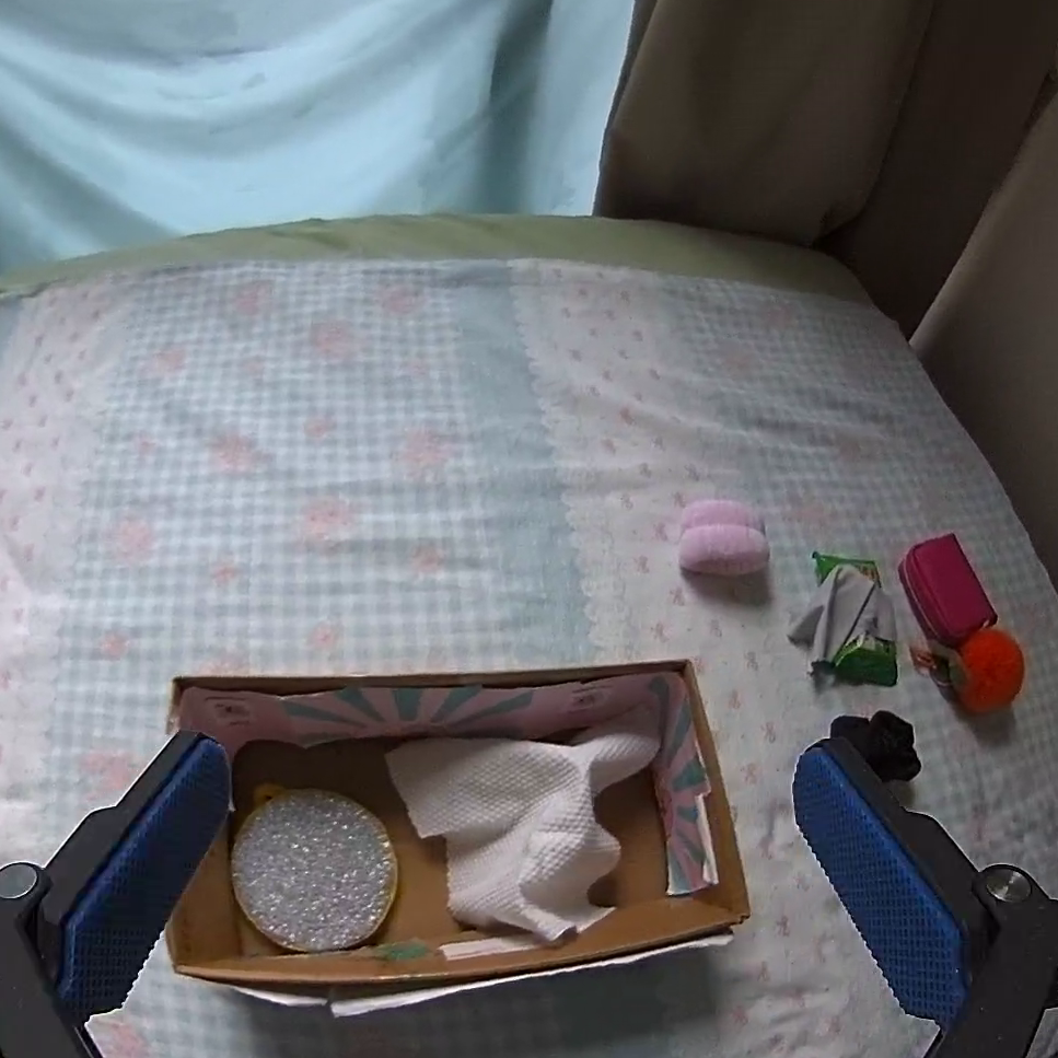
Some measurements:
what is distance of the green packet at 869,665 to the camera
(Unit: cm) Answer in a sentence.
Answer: The distance between the lens and the green packet at 869,665 is 50 cm.
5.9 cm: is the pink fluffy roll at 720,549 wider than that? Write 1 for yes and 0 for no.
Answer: 1
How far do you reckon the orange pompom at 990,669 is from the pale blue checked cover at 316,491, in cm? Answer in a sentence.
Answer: The distance from the orange pompom at 990,669 to the pale blue checked cover at 316,491 is 60 cm.
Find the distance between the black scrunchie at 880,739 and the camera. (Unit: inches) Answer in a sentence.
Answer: In this image, the depth of the black scrunchie at 880,739 is roughly 18 in.
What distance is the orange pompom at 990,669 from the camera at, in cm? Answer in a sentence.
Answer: In this image, the depth of the orange pompom at 990,669 is roughly 47 cm.
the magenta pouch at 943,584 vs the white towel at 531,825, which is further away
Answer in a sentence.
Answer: For the magenta pouch at 943,584 versus the white towel at 531,825, the deeper object is the magenta pouch.
